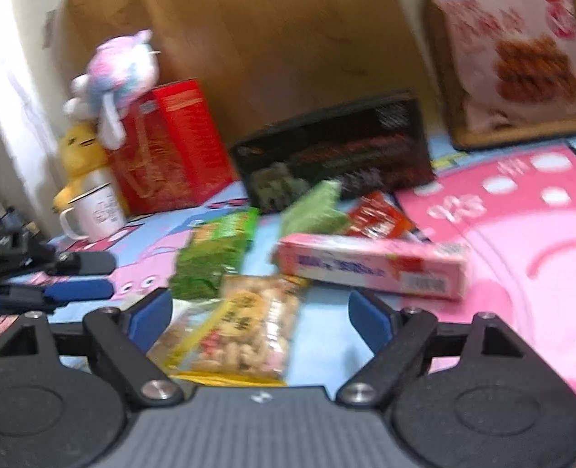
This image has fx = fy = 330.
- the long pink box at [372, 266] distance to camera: 183 mm
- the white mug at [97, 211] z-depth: 517 mm
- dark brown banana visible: No
